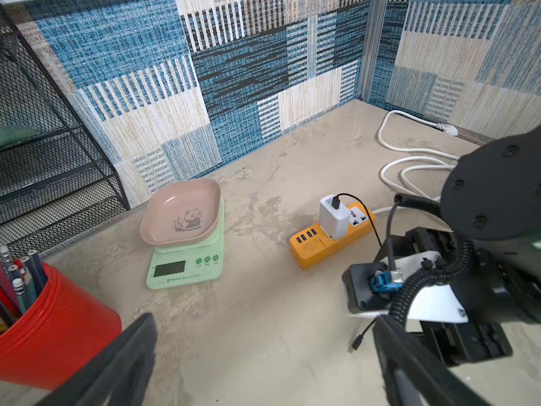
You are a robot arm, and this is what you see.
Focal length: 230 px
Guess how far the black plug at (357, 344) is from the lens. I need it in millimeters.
306 millimeters.
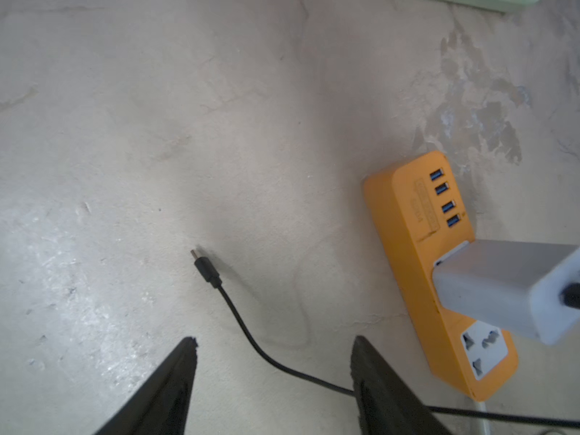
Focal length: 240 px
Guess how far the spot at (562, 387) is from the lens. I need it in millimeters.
255 millimeters.
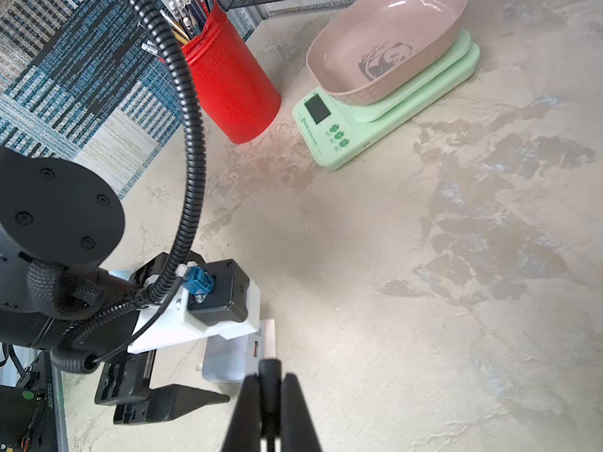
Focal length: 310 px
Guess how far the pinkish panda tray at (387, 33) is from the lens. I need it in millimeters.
365 millimeters.
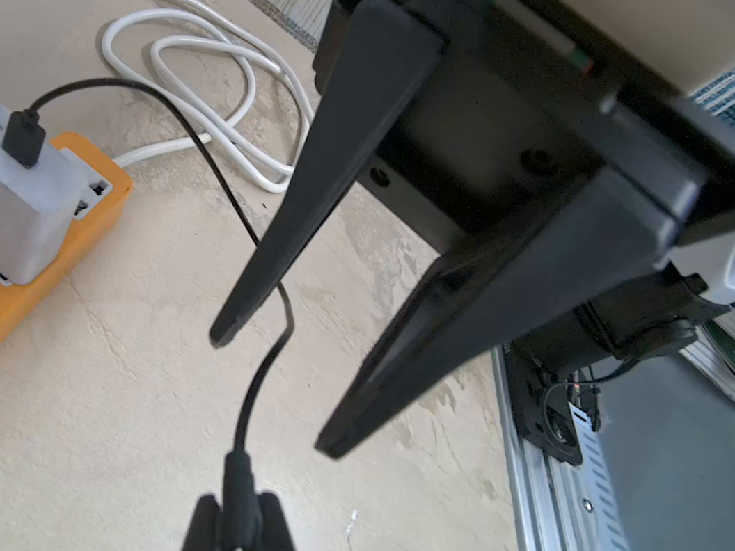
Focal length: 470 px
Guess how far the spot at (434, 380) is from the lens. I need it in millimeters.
112 millimeters.
